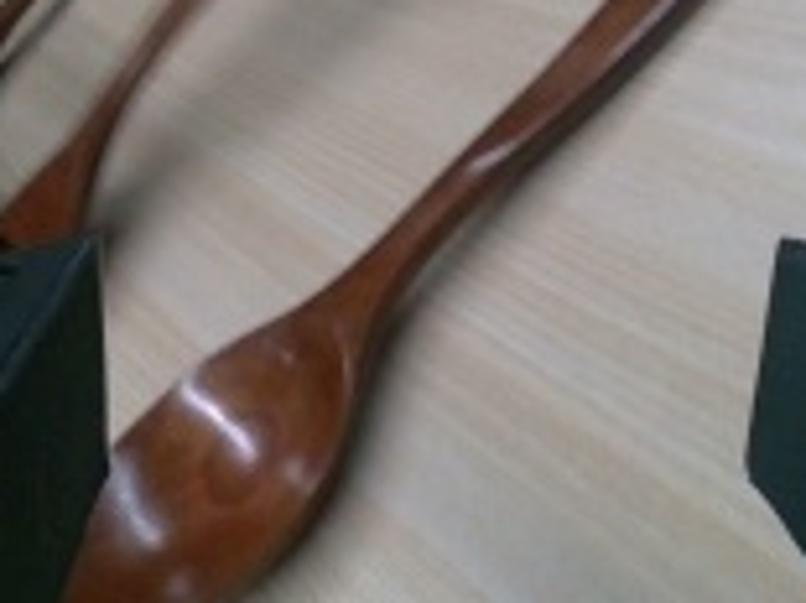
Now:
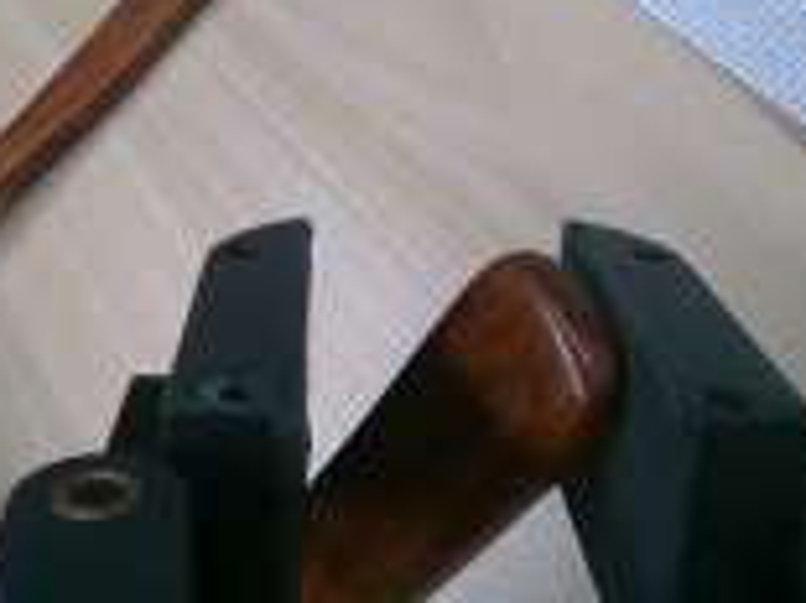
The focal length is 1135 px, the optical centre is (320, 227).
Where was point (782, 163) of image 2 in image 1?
out of view
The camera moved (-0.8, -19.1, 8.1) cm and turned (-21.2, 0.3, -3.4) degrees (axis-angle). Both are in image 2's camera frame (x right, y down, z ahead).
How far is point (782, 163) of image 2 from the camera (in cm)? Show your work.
Same point in image 1: out of view, so can't triangulate
Estimated depth ~ 14.0 cm
